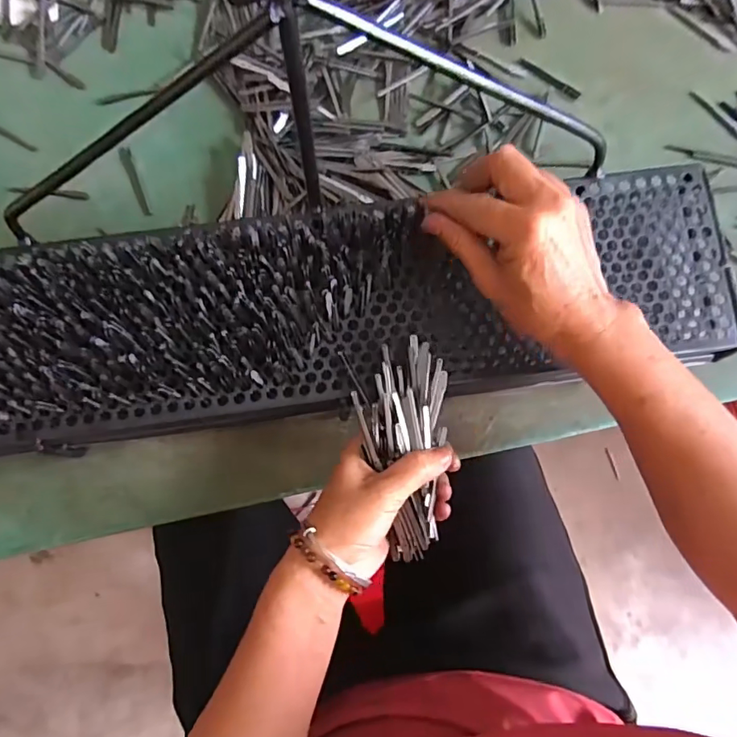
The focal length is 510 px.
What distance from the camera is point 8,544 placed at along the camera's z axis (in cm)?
39.5

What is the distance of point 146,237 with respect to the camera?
37.8 centimetres

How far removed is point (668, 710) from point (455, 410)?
0.918 meters

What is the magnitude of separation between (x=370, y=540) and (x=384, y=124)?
14.43 inches

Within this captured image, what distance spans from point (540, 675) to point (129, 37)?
0.671 metres

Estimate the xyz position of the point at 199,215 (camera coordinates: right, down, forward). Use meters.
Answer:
(-0.148, -0.128, 0.469)

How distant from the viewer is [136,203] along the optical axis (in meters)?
0.471

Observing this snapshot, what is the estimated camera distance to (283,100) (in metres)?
0.484

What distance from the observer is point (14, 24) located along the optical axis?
0.508 meters

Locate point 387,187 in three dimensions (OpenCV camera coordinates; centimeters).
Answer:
(1.7, -15.0, 46.6)

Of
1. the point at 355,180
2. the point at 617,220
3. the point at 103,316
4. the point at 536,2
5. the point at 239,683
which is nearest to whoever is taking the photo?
the point at 239,683

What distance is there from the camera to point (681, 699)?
0.892m

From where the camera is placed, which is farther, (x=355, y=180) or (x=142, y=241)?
(x=355, y=180)

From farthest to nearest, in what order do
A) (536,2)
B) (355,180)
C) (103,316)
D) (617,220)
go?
1. (536,2)
2. (355,180)
3. (617,220)
4. (103,316)

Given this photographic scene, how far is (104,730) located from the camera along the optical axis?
87.7 cm

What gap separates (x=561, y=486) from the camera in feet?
3.328

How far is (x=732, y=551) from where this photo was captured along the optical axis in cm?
29.0

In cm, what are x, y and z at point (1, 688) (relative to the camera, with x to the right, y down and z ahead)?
(-73.4, 64.4, 92.9)

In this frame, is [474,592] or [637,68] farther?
[637,68]

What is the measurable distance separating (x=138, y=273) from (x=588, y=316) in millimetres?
297

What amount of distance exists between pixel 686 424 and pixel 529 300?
11.5cm

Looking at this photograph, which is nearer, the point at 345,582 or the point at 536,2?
the point at 345,582

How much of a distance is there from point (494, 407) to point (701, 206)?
0.213m
